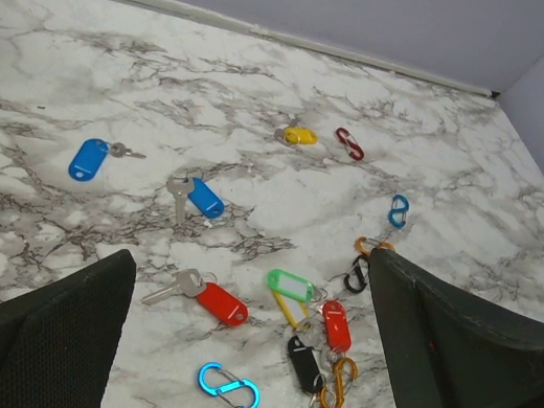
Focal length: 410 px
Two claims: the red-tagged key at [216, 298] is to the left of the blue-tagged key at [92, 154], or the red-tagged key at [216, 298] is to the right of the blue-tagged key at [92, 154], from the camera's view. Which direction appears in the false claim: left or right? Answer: left
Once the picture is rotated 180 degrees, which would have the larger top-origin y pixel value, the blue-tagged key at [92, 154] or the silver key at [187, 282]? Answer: the blue-tagged key
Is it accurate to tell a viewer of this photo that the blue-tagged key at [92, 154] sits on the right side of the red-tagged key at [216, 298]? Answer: no
